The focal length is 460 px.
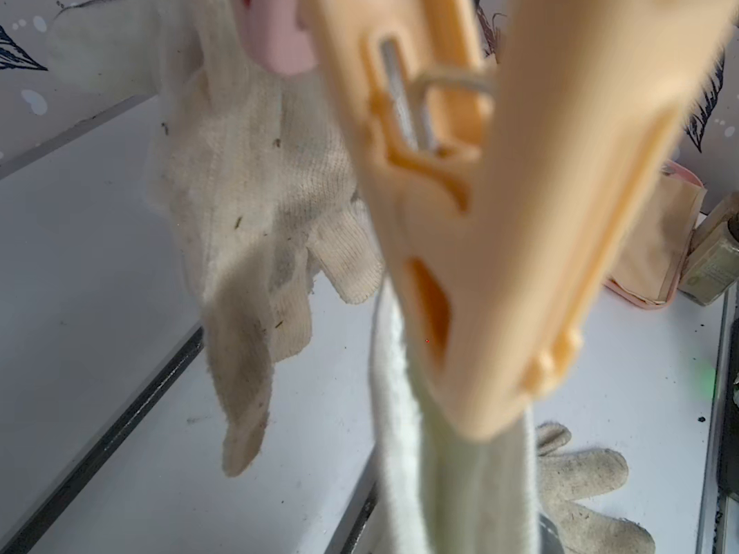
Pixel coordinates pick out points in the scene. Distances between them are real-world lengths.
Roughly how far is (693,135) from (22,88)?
82.6 centimetres

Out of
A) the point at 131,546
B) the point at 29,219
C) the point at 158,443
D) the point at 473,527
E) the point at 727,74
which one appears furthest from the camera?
the point at 727,74

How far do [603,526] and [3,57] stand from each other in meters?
0.690

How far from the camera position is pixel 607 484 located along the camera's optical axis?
1.266 feet

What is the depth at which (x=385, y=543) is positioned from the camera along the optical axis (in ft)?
0.234

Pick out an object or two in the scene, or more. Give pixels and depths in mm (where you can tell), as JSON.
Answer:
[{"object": "cuff", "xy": [453, 529], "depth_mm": 72}, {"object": "knit glove", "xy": [260, 187]}, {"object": "orange clothespin", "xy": [488, 201]}]

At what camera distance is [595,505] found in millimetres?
382

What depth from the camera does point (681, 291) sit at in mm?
504

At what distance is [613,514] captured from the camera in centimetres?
37.9

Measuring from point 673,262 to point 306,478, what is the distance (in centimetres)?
45.9

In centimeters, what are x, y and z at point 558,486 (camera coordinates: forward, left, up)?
(37.9, -15.6, -15.9)

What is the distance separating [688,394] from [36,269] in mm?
620

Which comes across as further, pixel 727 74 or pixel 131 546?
pixel 727 74

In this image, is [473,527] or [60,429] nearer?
[473,527]

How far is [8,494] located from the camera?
0.364 m

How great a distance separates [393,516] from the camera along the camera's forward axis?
0.072 metres

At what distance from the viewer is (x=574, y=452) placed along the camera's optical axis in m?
0.402

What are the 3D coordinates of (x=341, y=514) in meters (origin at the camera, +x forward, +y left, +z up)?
(0.367, 0.017, -0.162)
